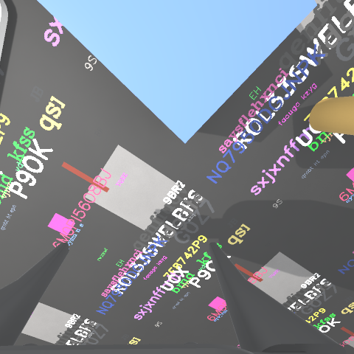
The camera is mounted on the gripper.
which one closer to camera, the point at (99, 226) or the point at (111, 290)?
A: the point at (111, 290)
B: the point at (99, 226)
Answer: B
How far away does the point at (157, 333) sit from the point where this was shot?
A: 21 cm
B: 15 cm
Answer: A
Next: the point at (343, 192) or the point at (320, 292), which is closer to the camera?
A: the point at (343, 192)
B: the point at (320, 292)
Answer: A
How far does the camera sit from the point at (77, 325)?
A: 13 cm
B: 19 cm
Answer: B
